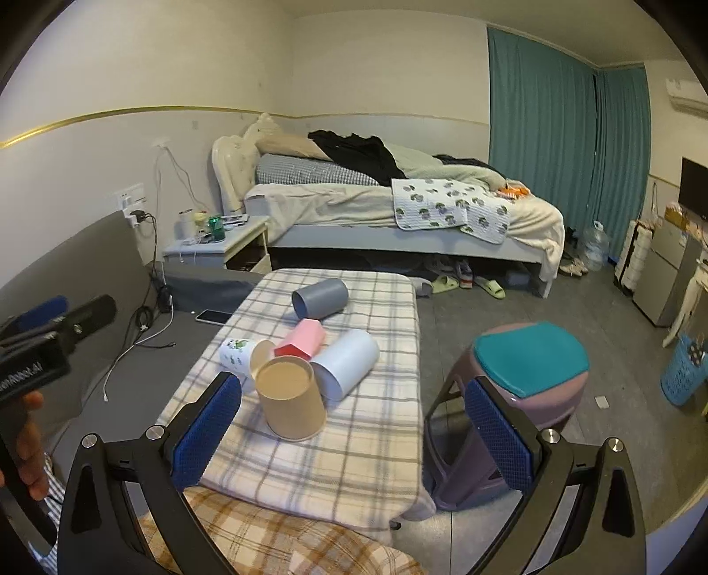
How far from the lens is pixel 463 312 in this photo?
1423 mm

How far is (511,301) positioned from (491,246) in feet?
1.275

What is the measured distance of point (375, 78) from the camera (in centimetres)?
211.0

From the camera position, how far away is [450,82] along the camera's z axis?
6.626 ft

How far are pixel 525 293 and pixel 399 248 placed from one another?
94.5 cm

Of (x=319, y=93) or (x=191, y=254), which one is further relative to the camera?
(x=319, y=93)

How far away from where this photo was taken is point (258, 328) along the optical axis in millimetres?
528

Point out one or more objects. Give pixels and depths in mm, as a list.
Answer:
- grey cup (321, 299): 524 mm
- pink cup (301, 341): 408 mm
- bedside table (217, 248): 1037 mm
- brown paper cup (290, 400): 286 mm
- white printed cup (235, 352): 389 mm
- teal seat (522, 376): 447 mm

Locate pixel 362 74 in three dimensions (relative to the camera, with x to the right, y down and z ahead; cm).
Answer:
(9.1, -227.0, 209.9)

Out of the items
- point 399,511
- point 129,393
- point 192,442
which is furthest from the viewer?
point 129,393

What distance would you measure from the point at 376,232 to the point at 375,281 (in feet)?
2.736

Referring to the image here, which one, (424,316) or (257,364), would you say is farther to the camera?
(424,316)

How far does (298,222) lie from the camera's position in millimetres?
1497

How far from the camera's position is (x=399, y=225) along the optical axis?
4.651 feet

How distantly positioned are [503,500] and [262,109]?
2.785 meters

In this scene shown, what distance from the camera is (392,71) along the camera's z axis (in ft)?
6.718

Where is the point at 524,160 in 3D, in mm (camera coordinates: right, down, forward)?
(1901, -1525, 2315)

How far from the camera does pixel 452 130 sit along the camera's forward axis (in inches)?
90.39
